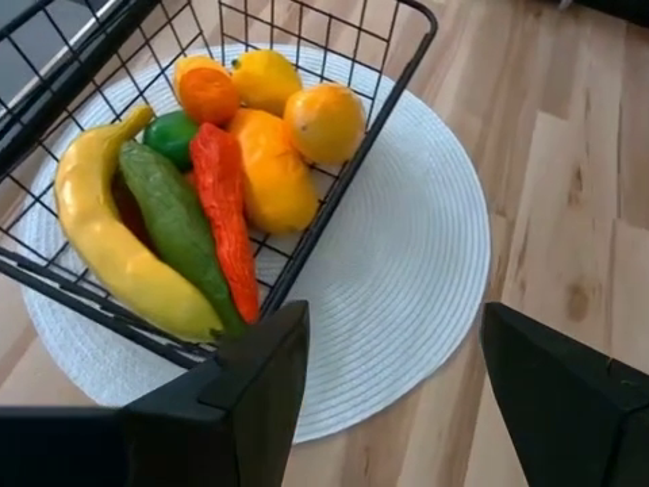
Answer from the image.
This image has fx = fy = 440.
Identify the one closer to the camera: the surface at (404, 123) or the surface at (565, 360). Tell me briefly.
The surface at (565, 360), by the look of it.
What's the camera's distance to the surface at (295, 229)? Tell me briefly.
Depth: 13.4 inches.
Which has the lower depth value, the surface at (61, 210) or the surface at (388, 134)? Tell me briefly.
Going with the surface at (61, 210).
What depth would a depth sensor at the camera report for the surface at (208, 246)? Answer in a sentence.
The camera is 12.1 inches from the surface at (208, 246).
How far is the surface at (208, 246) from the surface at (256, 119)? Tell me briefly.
About 4.4 inches, straight-line.
